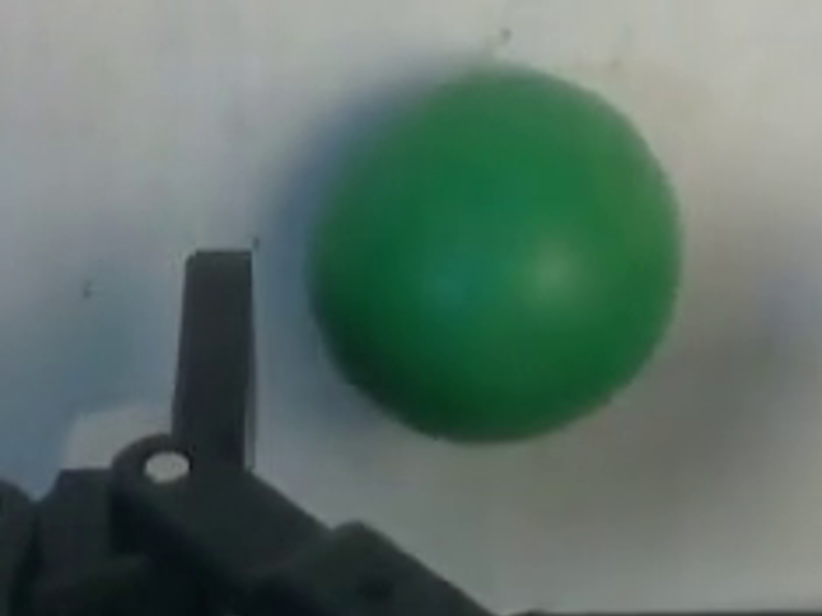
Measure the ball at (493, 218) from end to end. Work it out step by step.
True span: about 4.4 cm
Opposite edges: (493, 64), (493, 442)
Span in pixels = 442 - 64 = 378 px
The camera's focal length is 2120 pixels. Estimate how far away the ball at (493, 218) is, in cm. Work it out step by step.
Depth = focal length * true span / span in pixels = 2120 * 4.4 / 378 = 24.7 cm
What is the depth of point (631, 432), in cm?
29.6
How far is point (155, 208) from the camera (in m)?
0.270
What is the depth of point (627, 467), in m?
0.299
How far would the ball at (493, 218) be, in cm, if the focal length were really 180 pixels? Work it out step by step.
Depth = focal length * true span / span in pixels = 180 * 4.4 / 378 = 2.1 cm
